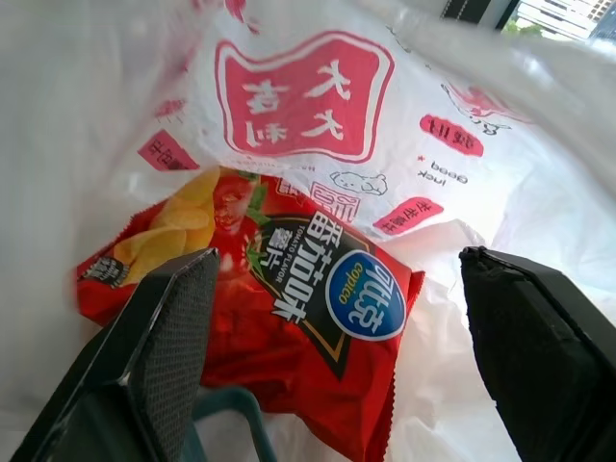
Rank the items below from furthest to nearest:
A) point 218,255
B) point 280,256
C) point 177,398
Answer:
point 280,256 > point 218,255 > point 177,398

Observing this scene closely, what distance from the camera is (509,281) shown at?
0.078m

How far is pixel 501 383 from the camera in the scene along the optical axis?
0.081 meters

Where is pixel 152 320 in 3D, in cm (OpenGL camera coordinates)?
(-2.6, -1.6, -6.7)

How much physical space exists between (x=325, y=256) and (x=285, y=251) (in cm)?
1.5

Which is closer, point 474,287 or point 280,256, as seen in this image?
point 474,287

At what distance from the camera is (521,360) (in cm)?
7.4

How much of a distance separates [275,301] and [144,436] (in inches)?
2.93

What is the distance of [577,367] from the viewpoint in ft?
0.199

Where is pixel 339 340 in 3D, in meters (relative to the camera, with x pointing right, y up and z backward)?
(0.013, -0.038, -0.134)

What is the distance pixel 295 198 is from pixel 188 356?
87 millimetres

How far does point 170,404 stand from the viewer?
70mm

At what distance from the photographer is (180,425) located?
0.243 feet

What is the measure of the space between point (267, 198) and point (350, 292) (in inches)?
1.94

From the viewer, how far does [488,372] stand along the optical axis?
0.087m

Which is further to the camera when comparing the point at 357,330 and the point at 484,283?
the point at 357,330

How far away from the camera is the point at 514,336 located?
7.6cm
